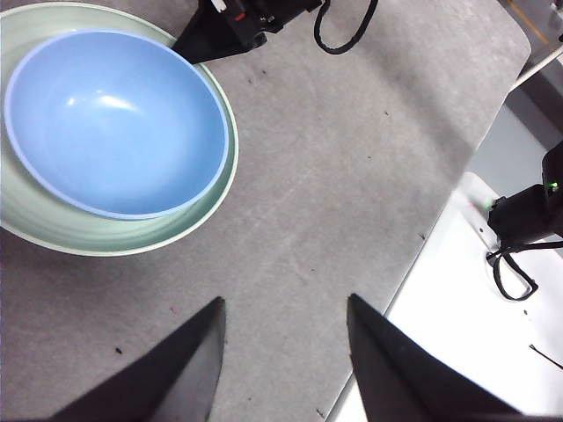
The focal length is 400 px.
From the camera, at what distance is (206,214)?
292 mm

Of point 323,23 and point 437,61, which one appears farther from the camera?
point 437,61

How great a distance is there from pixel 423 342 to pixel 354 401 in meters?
0.100

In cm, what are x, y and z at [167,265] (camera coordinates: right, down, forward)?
(-9.1, 4.1, 30.3)

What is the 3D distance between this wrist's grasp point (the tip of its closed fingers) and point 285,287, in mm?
222

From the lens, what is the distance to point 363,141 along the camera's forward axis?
459mm

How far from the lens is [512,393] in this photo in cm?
41.6

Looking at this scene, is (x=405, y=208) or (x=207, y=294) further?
(x=405, y=208)

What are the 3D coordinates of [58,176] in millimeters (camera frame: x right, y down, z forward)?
(-153, -24, 268)

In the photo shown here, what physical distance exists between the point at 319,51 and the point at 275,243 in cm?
26.2

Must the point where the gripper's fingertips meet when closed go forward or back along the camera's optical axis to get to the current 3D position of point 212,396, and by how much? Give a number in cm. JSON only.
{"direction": "back", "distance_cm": 1.8}

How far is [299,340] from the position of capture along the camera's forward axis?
330mm

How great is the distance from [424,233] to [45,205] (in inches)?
14.30

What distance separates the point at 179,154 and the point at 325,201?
15.5 cm

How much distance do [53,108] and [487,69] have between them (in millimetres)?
654

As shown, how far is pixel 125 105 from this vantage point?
0.307m

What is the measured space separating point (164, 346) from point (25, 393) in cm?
20.9

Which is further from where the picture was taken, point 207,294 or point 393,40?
point 393,40

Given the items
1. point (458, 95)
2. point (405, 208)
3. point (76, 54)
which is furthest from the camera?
point (458, 95)

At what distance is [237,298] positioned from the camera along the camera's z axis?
0.319 meters

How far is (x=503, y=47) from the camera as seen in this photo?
0.735 metres

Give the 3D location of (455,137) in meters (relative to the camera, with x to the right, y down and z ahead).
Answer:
(0.229, -0.101, 0.550)

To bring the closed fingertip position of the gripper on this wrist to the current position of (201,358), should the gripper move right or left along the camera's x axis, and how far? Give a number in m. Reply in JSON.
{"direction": "left", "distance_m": 0.022}

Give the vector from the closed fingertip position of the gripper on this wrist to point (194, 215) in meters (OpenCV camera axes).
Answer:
(-0.069, -0.026, 0.169)

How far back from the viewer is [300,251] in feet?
1.193

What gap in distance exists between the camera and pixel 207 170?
298 mm

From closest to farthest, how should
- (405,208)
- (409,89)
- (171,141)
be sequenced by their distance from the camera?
(171,141) → (405,208) → (409,89)
